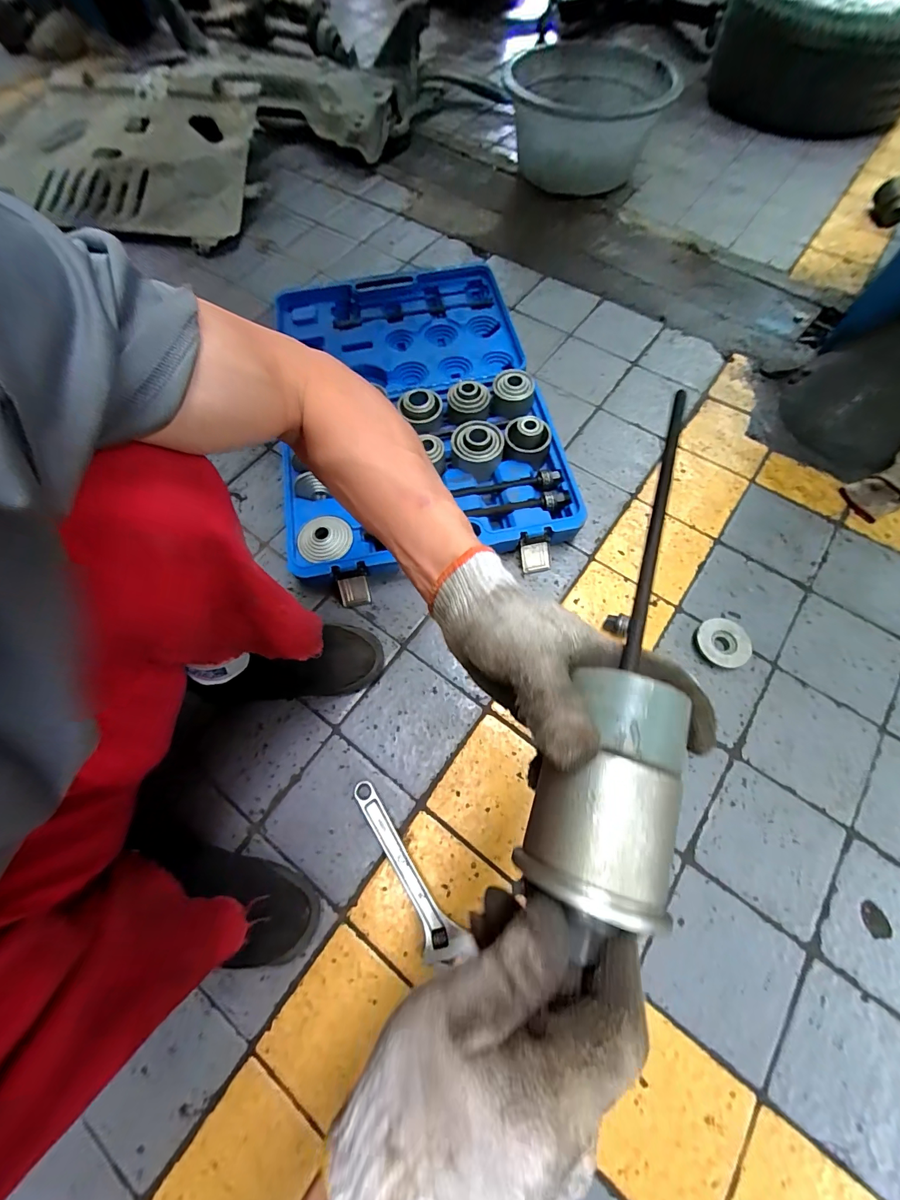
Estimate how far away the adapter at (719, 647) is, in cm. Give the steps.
Opposite edges: (694, 643), (751, 643)
Physical size ~ 8.6 cm
Size in pixels = 751 - 694 = 57 px
Focal length ~ 410 px
Depth = focal length * physical size / size in pixels = 410 * 8.6 / 57 = 61.9 cm
